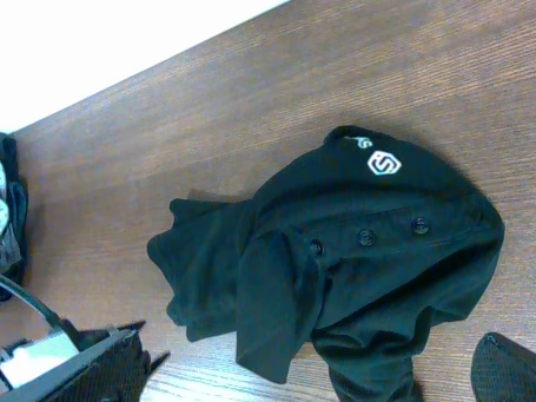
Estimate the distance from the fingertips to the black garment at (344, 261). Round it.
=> around 0.21 metres
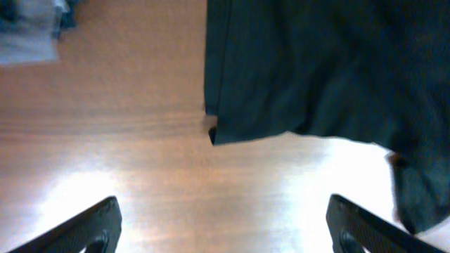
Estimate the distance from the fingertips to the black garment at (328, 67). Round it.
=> around 0.26 metres
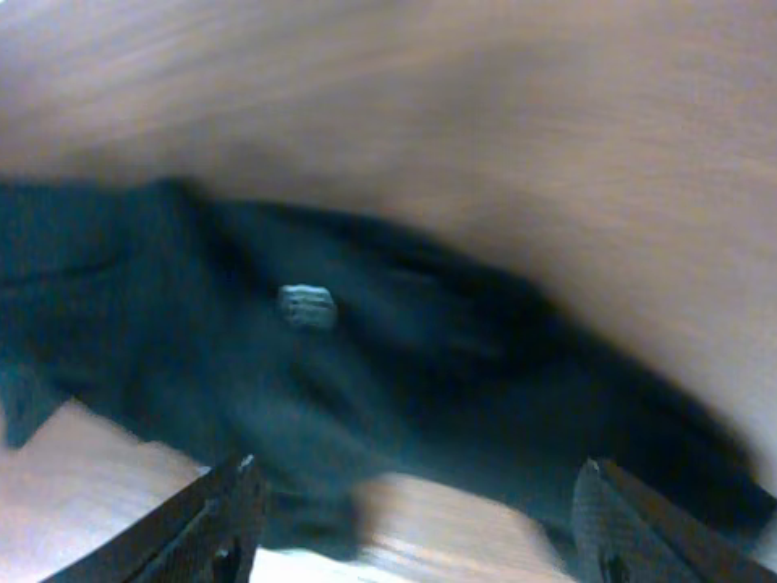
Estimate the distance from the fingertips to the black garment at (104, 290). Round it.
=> around 0.30 metres
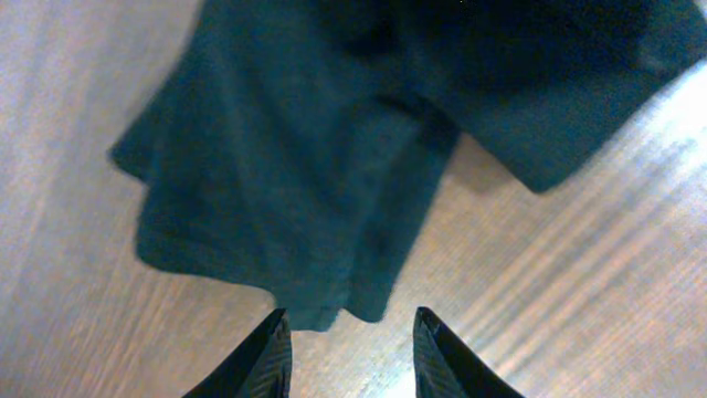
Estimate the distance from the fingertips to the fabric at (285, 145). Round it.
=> around 0.09 metres
